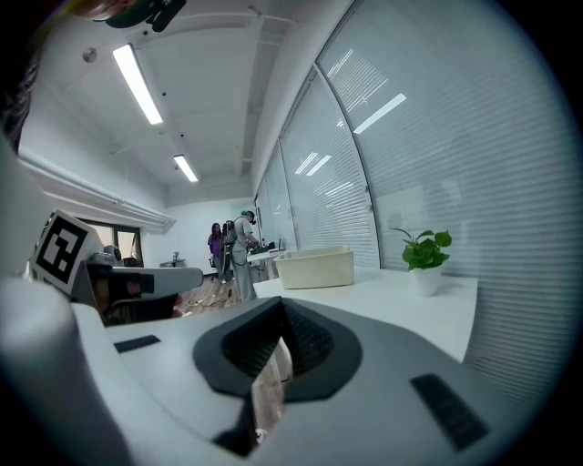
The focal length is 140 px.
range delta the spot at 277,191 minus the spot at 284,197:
0.29 m.
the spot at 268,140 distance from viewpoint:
2.18 m.
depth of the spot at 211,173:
4.15 m.
